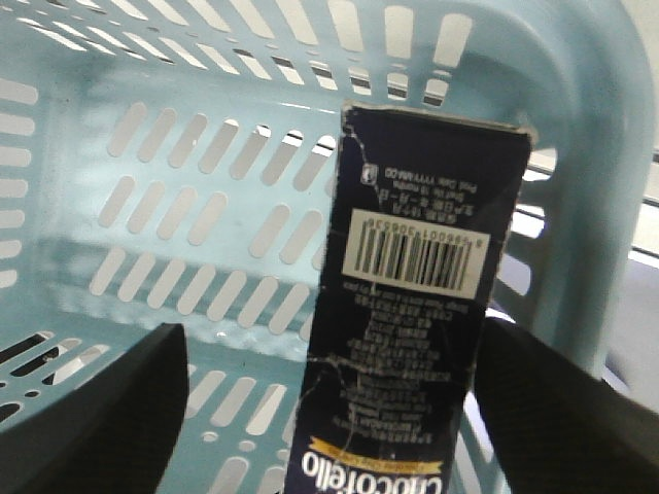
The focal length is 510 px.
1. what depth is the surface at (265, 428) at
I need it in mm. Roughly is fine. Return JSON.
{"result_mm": 229}
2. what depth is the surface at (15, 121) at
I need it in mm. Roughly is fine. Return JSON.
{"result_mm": 262}
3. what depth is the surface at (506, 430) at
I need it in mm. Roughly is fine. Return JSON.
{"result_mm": 100}
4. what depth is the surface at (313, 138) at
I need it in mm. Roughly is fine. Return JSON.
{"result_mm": 269}
